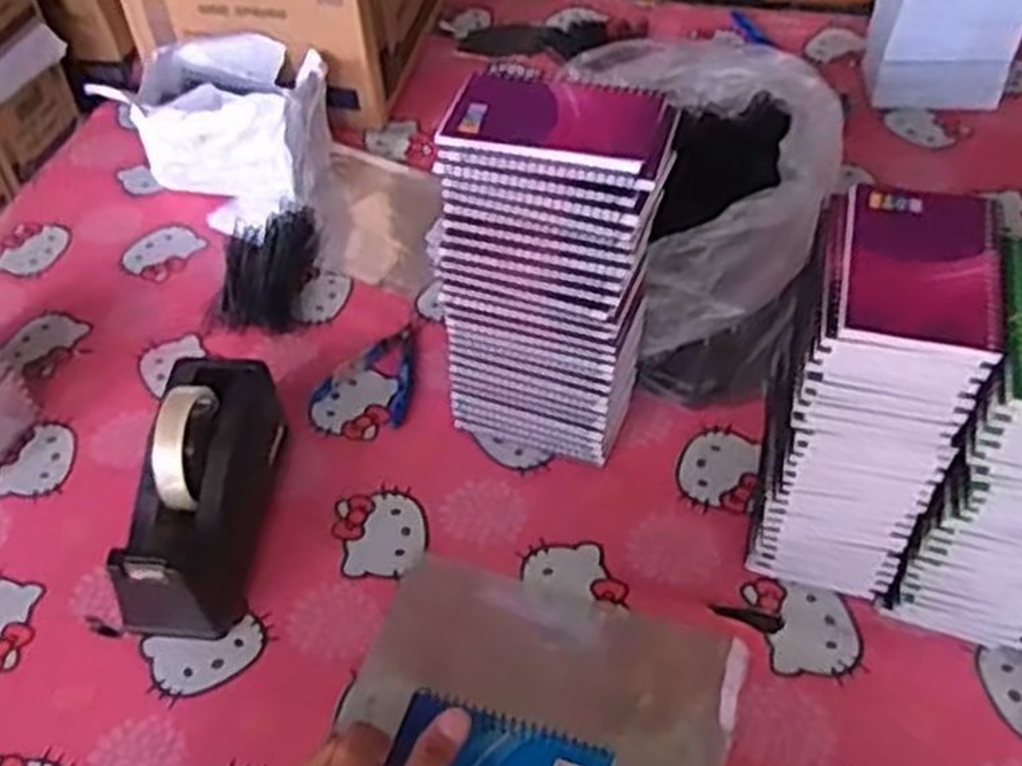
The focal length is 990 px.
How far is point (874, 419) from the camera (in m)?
0.61
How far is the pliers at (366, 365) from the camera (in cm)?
87.5
